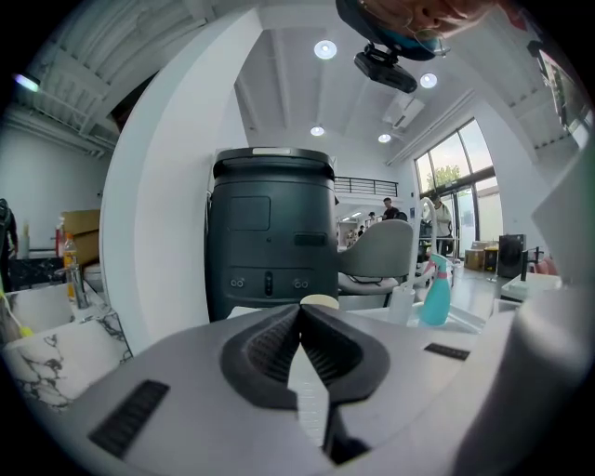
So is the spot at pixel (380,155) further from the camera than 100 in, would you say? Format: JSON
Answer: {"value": true}
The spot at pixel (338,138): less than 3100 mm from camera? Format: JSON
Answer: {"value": false}
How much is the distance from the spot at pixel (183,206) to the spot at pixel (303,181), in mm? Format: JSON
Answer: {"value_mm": 397}
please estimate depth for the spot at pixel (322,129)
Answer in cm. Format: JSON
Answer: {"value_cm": 437.0}
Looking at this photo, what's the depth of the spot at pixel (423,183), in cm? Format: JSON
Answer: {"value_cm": 422.5}
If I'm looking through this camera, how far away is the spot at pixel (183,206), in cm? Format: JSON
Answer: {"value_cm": 31.2}
